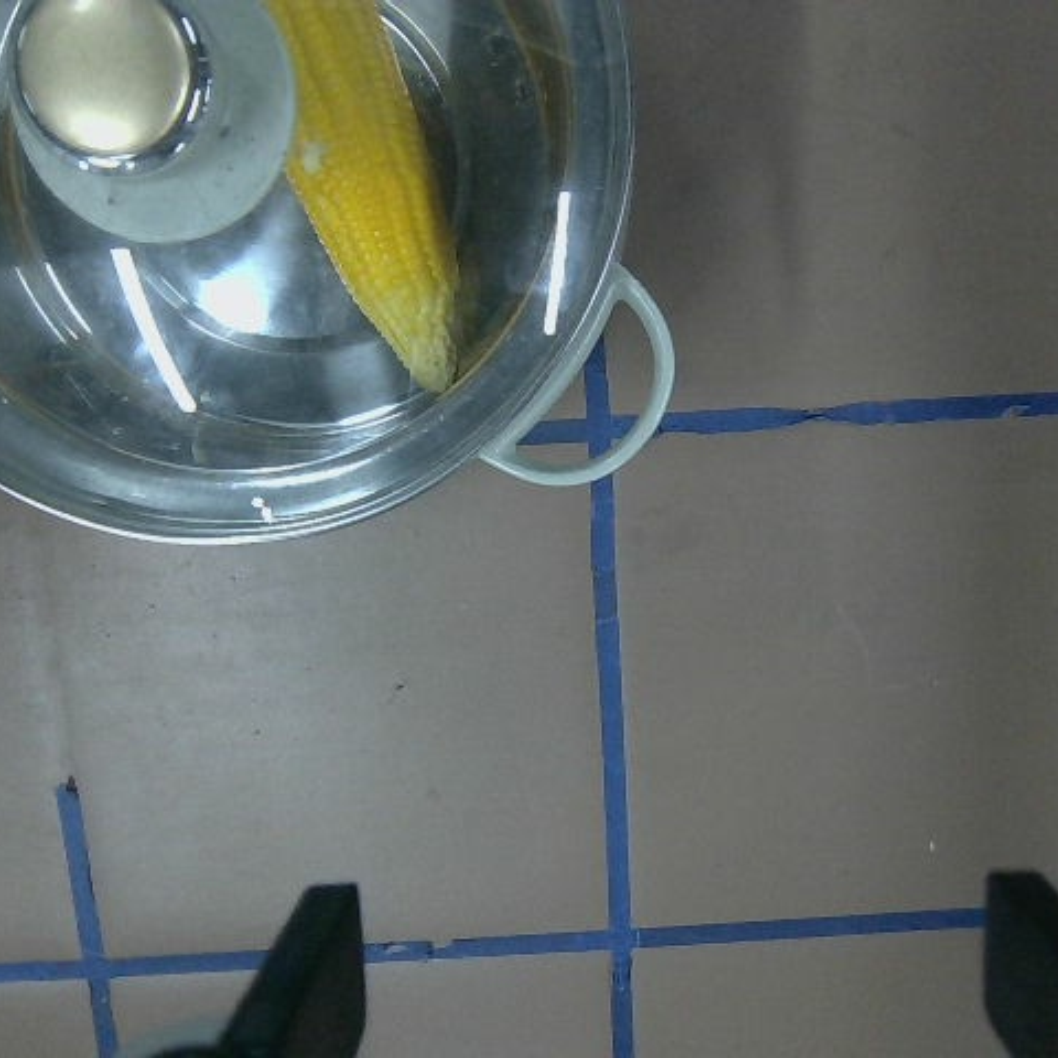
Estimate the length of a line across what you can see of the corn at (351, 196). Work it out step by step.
Real size ≈ 4.2 cm
Endpoints: (306, 209), (433, 173)
Apparent size = √((433 − 306)² + (209 − 173)²) = 132 px
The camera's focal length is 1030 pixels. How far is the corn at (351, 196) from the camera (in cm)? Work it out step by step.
Depth = focal length × real size / apparent size = 1030 × 4.2 / 132 = 32.8 cm
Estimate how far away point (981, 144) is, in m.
0.419
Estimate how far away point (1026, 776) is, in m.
0.470
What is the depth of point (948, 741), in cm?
46.6
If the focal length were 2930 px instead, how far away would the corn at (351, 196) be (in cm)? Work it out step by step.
Depth = focal length × real size / apparent size = 2930 × 4.2 / 132 = 93.2 cm
